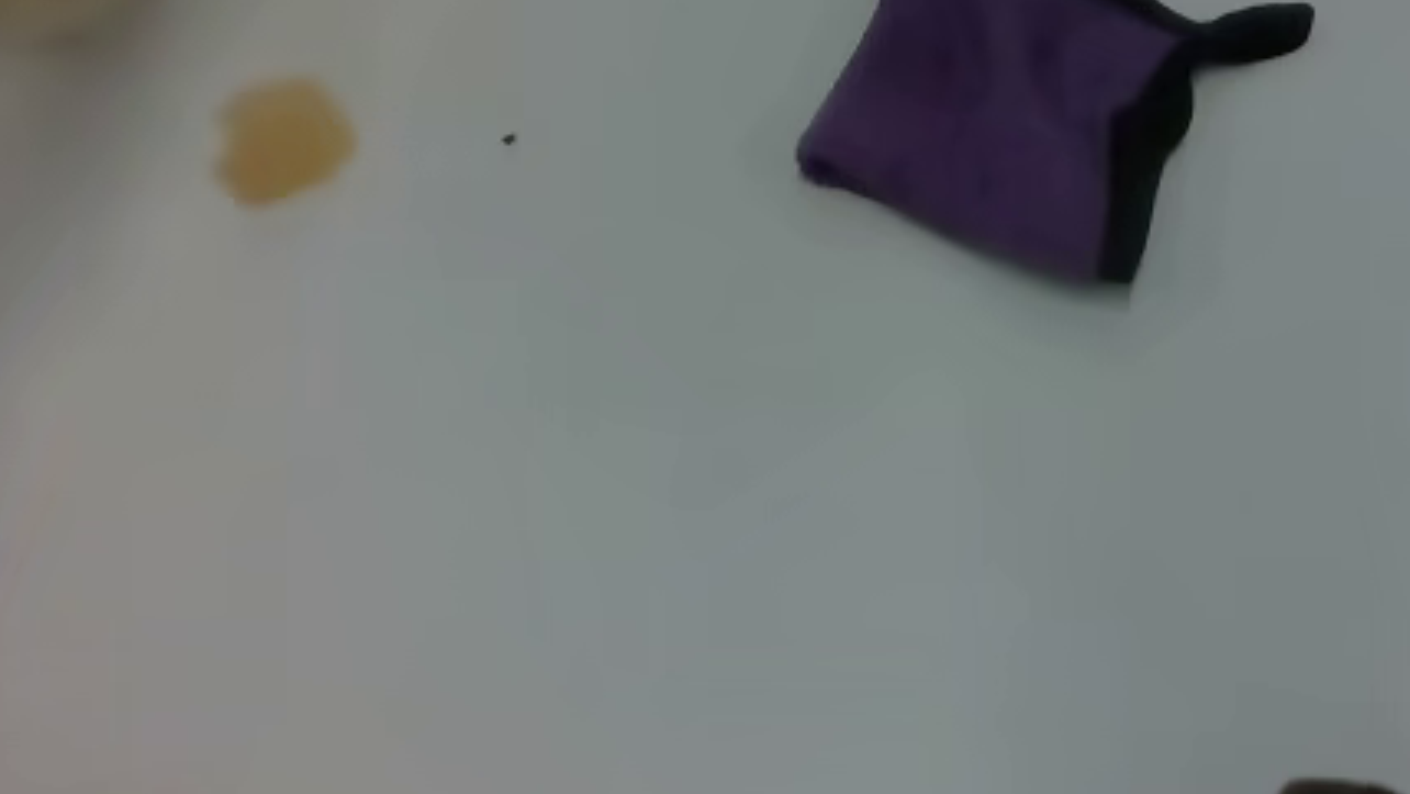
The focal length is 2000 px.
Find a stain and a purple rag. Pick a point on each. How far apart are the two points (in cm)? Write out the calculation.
Stain: at (284, 126), depth ≈ 59.8 cm
Purple rag: at (1009, 100), depth ≈ 59.8 cm
Gap in the image plane ≈ 21.5 cm
Depth gap = 59.8 − 59.8 = 0.0 cm
Total distance = √(gap in the image plane² + depth gap²) = √(21.5² + 0.0²) = 21.5 cm
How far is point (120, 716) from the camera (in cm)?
50.5
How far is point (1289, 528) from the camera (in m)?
0.54
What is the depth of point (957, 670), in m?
0.52
